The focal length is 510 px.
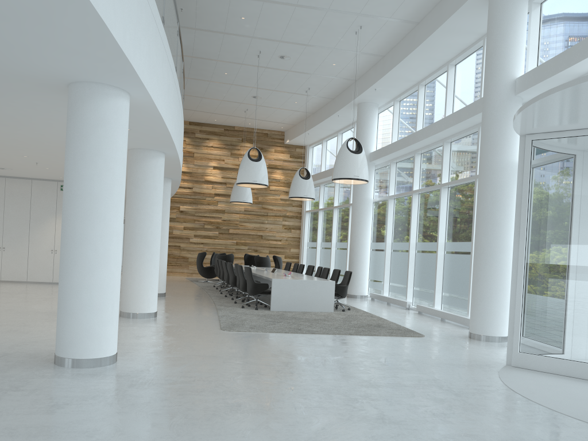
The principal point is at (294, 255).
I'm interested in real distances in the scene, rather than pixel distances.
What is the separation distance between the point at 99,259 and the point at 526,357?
5.49 meters

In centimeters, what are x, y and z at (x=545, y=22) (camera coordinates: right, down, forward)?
(443, -411, 898)

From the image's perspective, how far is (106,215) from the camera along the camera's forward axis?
18.4 ft

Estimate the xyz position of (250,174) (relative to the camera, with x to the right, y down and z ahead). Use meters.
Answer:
(-1.16, -2.14, 13.46)

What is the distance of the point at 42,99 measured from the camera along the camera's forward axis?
6311 mm

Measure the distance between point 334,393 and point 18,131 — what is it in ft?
22.3

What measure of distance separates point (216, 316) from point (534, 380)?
606 cm

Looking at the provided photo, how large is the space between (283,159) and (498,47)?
1461 cm

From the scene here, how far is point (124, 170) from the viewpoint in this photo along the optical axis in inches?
230

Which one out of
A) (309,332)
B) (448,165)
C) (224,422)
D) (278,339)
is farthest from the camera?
(448,165)

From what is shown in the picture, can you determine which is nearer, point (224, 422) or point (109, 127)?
point (224, 422)

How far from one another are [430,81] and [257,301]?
24.3 ft

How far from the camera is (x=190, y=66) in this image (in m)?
15.2

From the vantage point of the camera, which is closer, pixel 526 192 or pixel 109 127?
pixel 109 127

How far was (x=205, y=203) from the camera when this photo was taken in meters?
22.2

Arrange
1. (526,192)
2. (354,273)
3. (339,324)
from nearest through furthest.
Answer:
(526,192), (339,324), (354,273)

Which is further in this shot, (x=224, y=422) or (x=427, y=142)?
(x=427, y=142)

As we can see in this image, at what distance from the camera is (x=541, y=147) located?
6.73 m

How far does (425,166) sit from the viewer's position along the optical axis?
1357cm

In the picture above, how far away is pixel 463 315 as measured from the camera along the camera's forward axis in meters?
11.3

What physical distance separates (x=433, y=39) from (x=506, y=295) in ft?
19.2

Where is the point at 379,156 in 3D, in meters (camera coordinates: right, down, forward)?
(2.57, -2.97, 15.24)

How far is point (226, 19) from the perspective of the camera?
469 inches
